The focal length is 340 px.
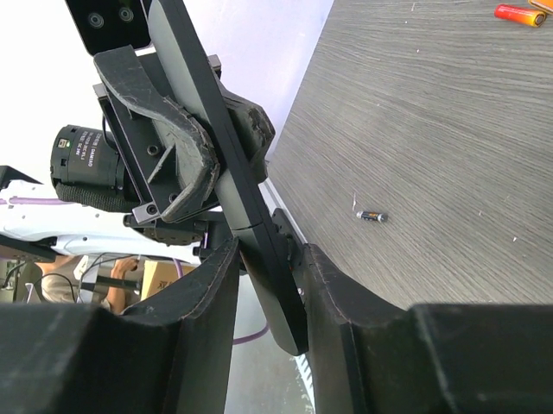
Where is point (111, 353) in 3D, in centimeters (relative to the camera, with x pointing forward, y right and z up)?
(3.9, -1.9, -1.7)

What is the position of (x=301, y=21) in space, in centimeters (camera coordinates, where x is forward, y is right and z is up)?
(64.3, 4.5, 35.4)

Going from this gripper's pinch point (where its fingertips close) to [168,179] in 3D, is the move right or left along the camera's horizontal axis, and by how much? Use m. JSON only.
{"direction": "left", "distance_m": 0.056}

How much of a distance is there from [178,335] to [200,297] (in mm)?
29

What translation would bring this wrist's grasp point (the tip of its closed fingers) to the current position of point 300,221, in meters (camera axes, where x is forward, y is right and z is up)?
(0.392, 0.039, -0.005)

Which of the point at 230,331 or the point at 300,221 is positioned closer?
the point at 230,331

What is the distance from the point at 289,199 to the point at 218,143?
18.54 inches

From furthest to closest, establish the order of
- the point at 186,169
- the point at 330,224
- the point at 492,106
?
the point at 330,224 → the point at 492,106 → the point at 186,169

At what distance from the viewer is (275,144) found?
752 millimetres

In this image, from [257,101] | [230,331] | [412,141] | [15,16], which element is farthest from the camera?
[257,101]

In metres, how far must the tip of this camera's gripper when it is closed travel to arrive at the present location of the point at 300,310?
0.031

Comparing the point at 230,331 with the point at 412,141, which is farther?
the point at 412,141

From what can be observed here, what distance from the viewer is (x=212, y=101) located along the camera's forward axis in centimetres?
12.5

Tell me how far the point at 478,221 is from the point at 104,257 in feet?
2.288

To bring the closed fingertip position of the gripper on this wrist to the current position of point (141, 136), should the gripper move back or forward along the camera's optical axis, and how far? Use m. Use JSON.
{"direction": "forward", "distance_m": 0.033}

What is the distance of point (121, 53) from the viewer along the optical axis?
18.4 cm

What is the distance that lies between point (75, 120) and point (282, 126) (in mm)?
403

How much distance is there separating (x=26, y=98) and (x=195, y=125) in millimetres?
643

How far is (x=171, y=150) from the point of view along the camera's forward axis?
0.150 meters

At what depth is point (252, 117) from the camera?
120mm

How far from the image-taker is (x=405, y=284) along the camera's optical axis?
32.5cm

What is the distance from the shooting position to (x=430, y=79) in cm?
34.9

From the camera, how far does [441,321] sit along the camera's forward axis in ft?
0.109

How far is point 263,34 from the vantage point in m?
0.641

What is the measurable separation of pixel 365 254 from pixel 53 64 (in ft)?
1.957

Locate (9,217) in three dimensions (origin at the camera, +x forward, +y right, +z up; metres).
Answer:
(0.363, -0.291, -0.012)

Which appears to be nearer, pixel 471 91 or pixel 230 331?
pixel 230 331
